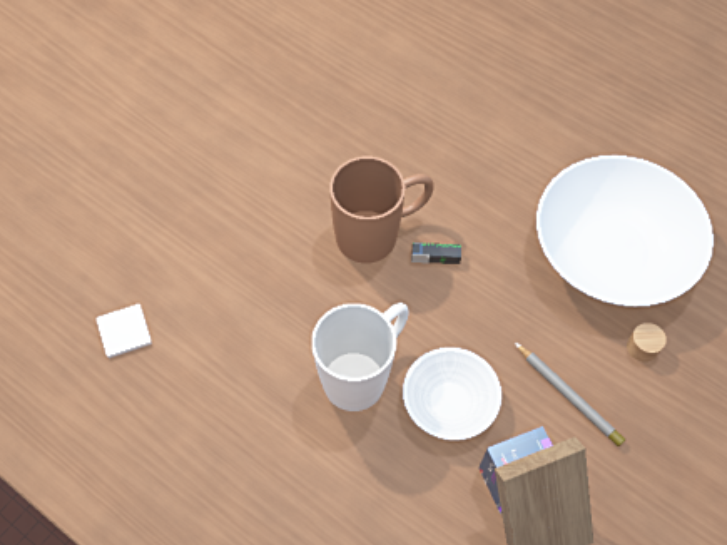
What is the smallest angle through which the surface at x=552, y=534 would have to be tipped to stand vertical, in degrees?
around 34 deg

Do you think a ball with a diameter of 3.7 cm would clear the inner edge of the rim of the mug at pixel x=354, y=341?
yep

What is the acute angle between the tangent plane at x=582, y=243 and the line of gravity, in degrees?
around 88 deg

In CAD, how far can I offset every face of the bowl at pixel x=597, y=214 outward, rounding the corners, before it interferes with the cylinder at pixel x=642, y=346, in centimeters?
around 2.0 cm

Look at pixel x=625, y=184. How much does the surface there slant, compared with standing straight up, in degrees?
around 40 deg

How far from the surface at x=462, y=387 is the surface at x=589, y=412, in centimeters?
around 12.8 cm

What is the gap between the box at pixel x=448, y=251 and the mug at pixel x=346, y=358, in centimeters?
around 9.1 cm

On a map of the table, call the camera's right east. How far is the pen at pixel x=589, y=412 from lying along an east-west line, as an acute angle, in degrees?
around 48 deg

